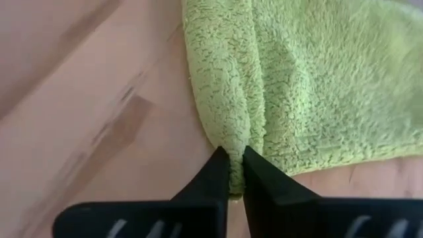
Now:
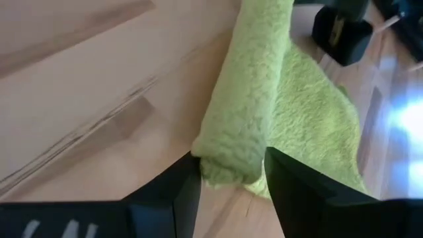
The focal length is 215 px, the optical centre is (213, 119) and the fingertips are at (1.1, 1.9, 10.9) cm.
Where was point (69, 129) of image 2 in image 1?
[71, 150]
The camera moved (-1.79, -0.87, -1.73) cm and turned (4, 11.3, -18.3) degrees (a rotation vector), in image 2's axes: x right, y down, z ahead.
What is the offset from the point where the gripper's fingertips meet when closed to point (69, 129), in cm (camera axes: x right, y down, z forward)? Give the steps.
Same point in image 1: (71, 150)
Lens distortion: small
Without the rotation = (71, 150) rotated by (-4, -11.3, 18.3) degrees = (-7, 110)
Shift in x = -7 − 69 = -76 px
Pixels from centre = -7 − 213 = -220 px
Depth = (focal length × move right − pixels from centre × move ahead) / shift = (215 × (-1.79) − (-220) × (-1.73)) / (-76) = (-384.85 − 380.6) / (-76) = -765.45 / (-76) = 10.1 cm
Right of the camera = (x − centre x) × depth / focal length = (69 − 213) × 10.1 / 215 = -6.8 cm
Down from the camera = (y − centre y) × depth / focal length = (129 − 119) × 10.1 / 215 = 0.5 cm
From the fingertips = (right, down, depth) − fingertips = (-6.8, 0.5, 10.1) − (1.1, 1.9, 10.9) = (-7.9, -1.4, -0.8) cm
Is that point where the fingertips would close? no
